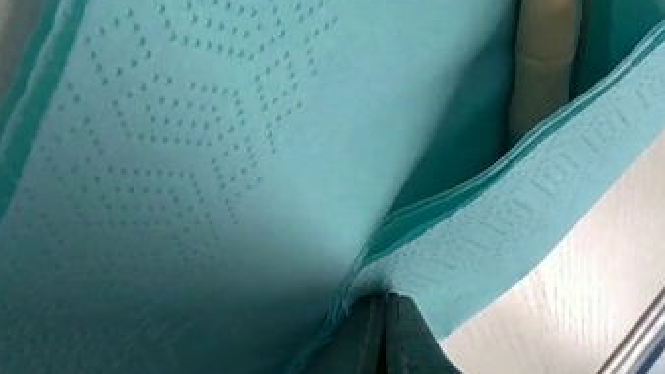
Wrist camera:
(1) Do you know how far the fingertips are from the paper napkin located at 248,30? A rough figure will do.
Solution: 75 millimetres.
